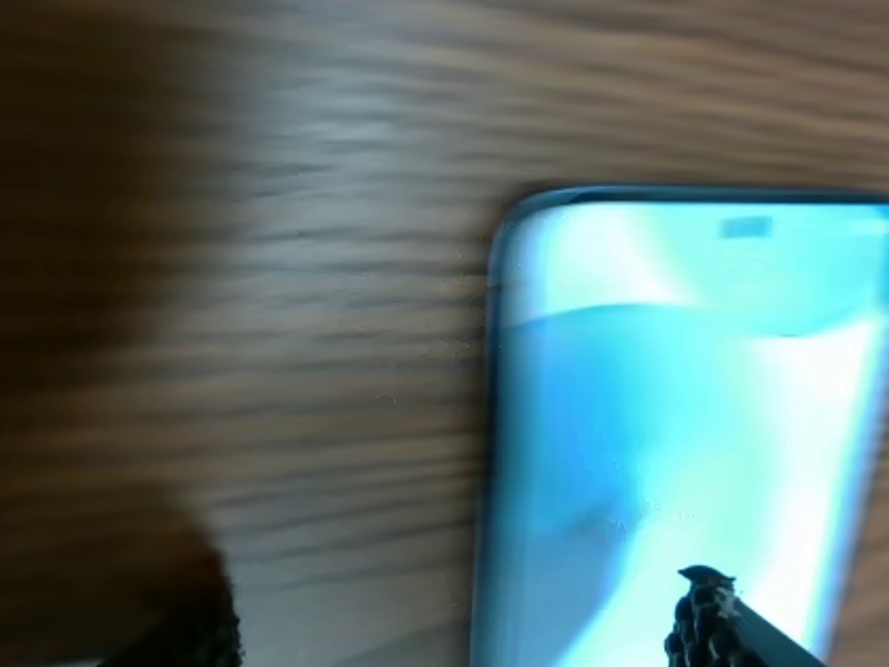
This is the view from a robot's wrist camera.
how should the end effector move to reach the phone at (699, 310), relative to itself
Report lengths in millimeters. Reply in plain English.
Along the gripper's own axes, the phone at (699, 310) is offset from the fingertips by 42mm to the right, 35mm up and 31mm forward.
